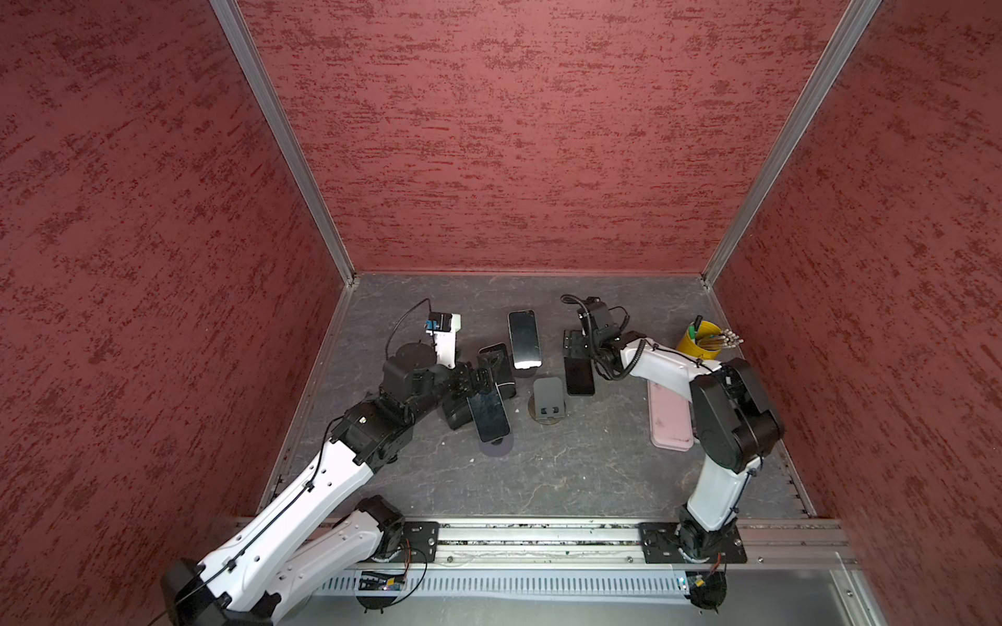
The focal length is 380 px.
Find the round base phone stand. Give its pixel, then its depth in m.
(499, 446), 0.879 m
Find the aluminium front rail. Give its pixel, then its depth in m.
(460, 543), 0.766 m
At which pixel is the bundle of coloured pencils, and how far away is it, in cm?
(727, 339), 86.4 cm
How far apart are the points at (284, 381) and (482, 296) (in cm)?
57.6
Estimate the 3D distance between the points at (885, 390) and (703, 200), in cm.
60.4
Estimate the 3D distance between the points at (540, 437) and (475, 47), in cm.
85.6
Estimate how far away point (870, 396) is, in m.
0.712
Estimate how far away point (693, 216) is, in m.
1.097
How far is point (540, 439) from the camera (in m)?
0.893
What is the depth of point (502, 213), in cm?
108.0
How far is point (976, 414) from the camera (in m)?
0.550
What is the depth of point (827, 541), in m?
0.773
